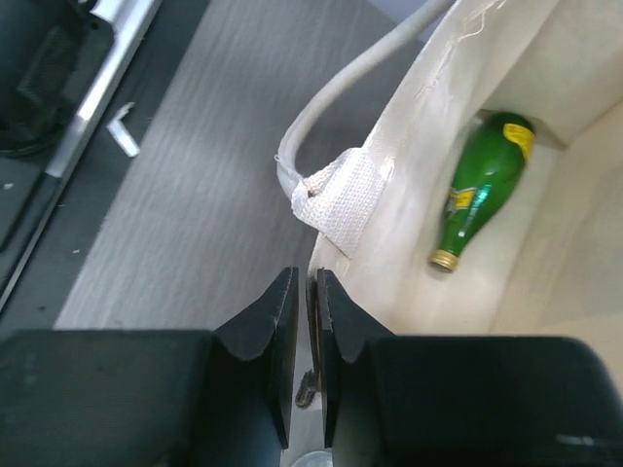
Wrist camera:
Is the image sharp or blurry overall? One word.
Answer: Blurry
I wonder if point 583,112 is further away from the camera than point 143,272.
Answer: yes
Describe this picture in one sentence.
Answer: Dark gripper jaws are at the edge of an open off-white bag with a rope-like handle, which has a small green bottle inside and sits on a grey surface.
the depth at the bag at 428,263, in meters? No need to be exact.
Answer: 0.41
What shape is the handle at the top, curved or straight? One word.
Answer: Curved
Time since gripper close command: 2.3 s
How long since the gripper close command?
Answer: 2.3 s
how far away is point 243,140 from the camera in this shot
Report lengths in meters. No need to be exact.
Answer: 0.35
